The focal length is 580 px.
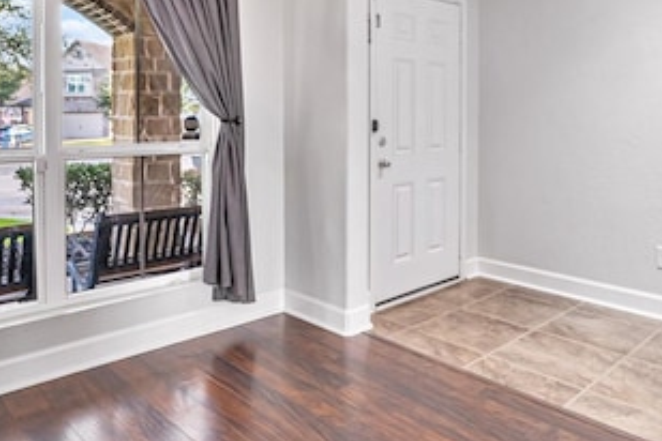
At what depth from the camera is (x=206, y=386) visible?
9.56ft

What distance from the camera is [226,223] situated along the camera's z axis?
332cm

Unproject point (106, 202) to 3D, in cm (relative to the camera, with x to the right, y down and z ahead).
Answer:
(-119, -12, 312)

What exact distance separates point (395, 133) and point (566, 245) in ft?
4.70

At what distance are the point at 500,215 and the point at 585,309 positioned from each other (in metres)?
0.90

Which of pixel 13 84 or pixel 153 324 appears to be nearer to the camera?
pixel 13 84

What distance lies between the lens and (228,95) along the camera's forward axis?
128 inches

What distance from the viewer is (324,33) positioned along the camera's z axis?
335 centimetres

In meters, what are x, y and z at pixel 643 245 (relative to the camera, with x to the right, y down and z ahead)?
(1.97, 0.13, 3.73)

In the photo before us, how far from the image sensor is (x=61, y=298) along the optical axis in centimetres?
303

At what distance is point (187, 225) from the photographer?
3459mm

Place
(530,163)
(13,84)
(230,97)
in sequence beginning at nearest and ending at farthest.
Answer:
(13,84), (230,97), (530,163)

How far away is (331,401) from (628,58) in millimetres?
2768

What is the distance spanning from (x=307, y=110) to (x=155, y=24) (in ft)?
3.42

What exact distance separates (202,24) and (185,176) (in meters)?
0.89

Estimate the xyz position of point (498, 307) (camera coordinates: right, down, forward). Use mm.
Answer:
(1098, 533, 3975)

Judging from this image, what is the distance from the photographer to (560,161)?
4060 millimetres

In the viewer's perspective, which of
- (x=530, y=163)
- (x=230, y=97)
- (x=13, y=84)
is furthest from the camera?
(x=530, y=163)

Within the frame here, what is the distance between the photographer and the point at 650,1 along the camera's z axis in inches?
136

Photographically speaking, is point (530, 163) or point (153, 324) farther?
point (530, 163)

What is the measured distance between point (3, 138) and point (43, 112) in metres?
0.21

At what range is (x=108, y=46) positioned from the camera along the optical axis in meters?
2.96
